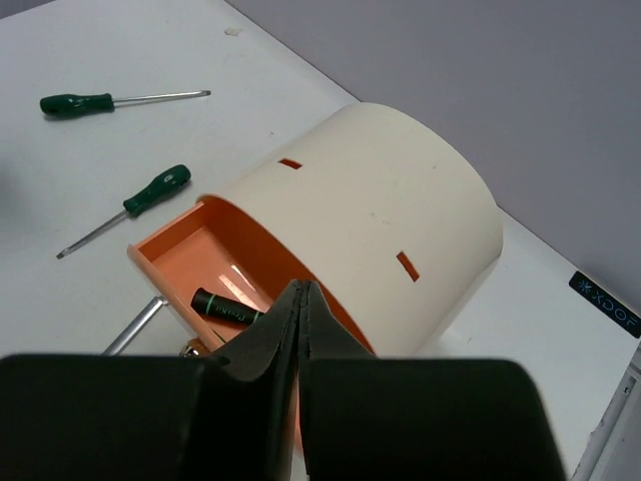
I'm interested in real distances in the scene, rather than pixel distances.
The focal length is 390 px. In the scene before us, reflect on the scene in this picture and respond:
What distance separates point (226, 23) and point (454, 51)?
18.13 inches

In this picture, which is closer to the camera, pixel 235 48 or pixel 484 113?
pixel 484 113

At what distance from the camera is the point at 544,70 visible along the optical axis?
0.45m

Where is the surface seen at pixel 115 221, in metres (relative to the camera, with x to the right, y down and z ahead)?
(-0.274, -0.033, 0.520)

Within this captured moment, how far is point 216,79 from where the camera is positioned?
0.67m

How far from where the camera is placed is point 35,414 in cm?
3.1

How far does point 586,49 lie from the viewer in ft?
1.33

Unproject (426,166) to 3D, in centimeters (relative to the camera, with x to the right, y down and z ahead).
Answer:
(7.9, -6.0, 29.5)

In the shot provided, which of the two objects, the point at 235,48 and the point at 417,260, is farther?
the point at 235,48

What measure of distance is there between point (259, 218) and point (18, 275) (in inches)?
15.64

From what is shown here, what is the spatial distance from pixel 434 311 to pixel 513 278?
332 mm

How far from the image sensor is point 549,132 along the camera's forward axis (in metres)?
0.48

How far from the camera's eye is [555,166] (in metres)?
0.51

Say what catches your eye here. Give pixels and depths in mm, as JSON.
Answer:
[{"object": "black-handled screwdriver", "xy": [226, 309], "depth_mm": 288}]

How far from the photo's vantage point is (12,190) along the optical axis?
1.725ft

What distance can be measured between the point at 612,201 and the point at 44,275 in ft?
2.32

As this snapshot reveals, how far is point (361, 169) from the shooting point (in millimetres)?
286

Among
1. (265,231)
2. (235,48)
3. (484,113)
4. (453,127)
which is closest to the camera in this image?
(265,231)
